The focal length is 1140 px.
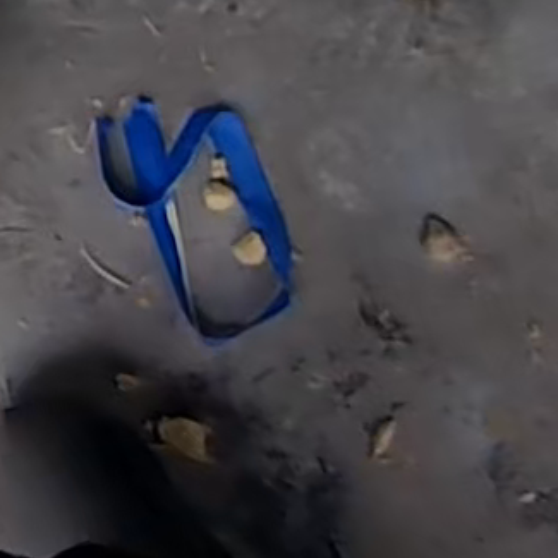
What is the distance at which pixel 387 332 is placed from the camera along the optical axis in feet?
2.836

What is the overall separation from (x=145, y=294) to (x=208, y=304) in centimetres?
4.8

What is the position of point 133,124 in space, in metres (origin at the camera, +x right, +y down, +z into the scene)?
(-0.109, -0.115, 0.837)

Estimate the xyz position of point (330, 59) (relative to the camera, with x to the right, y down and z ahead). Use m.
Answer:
(0.039, -0.166, 0.857)

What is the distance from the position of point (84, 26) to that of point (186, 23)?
0.077m

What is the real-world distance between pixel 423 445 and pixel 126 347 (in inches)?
9.19

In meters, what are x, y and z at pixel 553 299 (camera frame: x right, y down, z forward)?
(0.206, 0.015, 0.878)

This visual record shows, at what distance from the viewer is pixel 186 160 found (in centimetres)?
83.1

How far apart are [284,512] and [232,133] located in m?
0.281

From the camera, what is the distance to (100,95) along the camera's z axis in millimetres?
840

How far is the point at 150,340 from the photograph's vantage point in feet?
2.739

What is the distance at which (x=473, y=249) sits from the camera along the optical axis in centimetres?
87.3

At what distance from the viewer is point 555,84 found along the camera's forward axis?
2.907ft

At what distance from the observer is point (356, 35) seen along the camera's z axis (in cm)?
86.2

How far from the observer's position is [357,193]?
0.854 metres

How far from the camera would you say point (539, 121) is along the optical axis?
0.889 m

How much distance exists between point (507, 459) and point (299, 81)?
32.3cm

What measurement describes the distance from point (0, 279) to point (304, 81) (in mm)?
271
